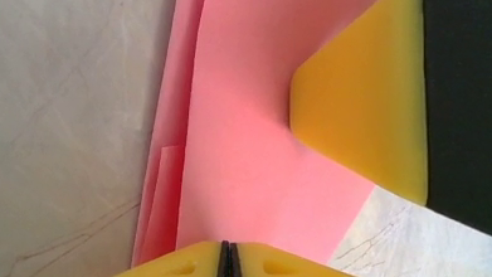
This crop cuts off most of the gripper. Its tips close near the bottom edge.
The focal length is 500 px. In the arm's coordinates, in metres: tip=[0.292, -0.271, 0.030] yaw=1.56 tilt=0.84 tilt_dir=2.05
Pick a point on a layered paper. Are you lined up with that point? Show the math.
Layered paper: pixel (272, 28)
Where the gripper would land if lowered vertically: (190, 248)
Offset right in the image: about 0.024 m
Offset up in the image: about 0.045 m
Image right, in the arm's axes = (cos(yaw), sin(yaw)) = (cos(1.56), sin(1.56)) = (0.011, 1.000)
Image up, in the arm's axes = (-sin(yaw), cos(yaw)) = (-1.000, 0.011)
Move = offset right * image right + offset up * image up = 0.024 * (0.011, 1.000) + 0.045 * (-1.000, 0.011) = (-0.045, 0.024) m
New position = tip + move = (0.292, -0.271) + (-0.045, 0.024) = (0.247, -0.247) m
Length of the move = sqrt((-0.045)^2 + 0.024^2) = 0.051 m
Lined up (within 0.02 m)? 0.051 >= 0.02, so no
